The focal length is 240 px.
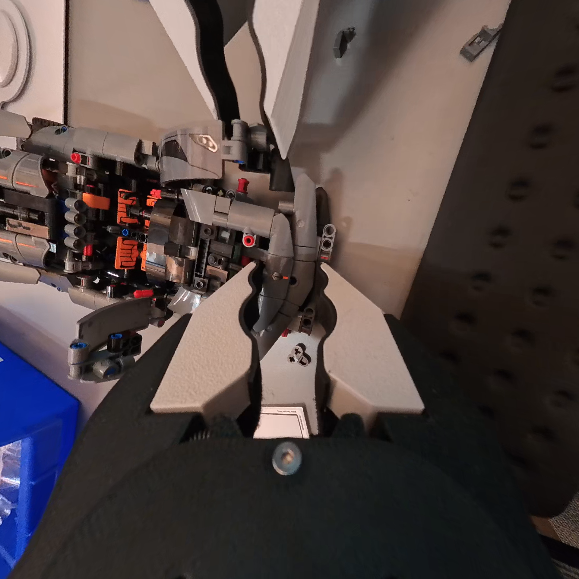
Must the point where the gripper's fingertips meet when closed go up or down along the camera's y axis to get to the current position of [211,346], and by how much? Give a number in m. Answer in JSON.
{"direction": "down", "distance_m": 0.034}

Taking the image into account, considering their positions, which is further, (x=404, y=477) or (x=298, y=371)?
(x=298, y=371)

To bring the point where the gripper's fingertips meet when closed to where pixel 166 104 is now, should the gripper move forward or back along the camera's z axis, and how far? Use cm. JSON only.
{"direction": "forward", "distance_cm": 3.6}

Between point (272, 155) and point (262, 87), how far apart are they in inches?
1.22

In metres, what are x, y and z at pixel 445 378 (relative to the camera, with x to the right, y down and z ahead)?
(0.044, 0.025, 0.069)

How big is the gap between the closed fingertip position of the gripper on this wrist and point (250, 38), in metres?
0.15

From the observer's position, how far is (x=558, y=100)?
10.1cm

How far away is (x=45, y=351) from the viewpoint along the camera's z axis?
0.946ft

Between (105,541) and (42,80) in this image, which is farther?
(42,80)

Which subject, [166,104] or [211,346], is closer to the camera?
[211,346]

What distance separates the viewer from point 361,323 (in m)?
0.09

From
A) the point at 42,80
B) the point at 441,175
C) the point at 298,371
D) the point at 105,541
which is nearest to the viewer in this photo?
the point at 105,541

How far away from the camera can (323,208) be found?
0.485 feet

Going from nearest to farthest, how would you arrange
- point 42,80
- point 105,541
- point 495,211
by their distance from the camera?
point 105,541 → point 495,211 → point 42,80

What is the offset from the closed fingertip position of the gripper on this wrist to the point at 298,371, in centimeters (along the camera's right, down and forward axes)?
(0.7, 7.6, 2.9)

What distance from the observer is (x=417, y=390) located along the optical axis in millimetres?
66

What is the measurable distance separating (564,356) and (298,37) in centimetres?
17.1

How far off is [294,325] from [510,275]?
11.2 cm

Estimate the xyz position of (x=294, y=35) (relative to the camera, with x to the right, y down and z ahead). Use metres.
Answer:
(0.002, -0.085, 0.081)

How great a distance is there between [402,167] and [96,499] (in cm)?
17.8

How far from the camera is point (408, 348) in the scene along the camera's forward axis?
0.258ft

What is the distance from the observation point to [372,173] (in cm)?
14.6

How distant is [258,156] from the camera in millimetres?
123

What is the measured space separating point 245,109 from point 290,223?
98 mm

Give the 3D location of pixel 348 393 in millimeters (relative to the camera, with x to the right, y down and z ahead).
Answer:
(16, 28, 65)

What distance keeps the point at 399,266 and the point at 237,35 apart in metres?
0.19

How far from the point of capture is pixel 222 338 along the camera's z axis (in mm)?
82
